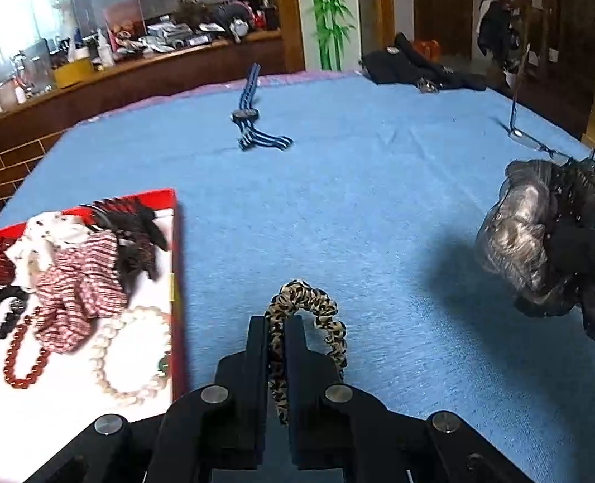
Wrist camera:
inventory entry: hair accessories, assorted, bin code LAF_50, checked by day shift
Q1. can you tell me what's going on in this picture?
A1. a black gripper is reaching toward a leopard-patterned loop on a blue cloth, with a red-edged box of hair accessories and beaded bracelets on the left and a cluttered shelf behind.

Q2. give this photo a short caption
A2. gripper reaching for a patterned loop

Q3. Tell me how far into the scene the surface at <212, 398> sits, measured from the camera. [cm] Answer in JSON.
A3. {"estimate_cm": 7.6}

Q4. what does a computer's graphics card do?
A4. it processes images and video so they can be shown on the screen.

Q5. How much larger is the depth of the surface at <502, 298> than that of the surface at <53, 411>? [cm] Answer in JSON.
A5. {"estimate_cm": 5.7}

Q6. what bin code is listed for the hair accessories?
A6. LAF_50

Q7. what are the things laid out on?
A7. a blue cloth

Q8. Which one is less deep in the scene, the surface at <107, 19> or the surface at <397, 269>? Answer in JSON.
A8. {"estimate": "surface at <397, 269>"}

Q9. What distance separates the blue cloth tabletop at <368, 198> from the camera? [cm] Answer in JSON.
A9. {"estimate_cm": 31.4}

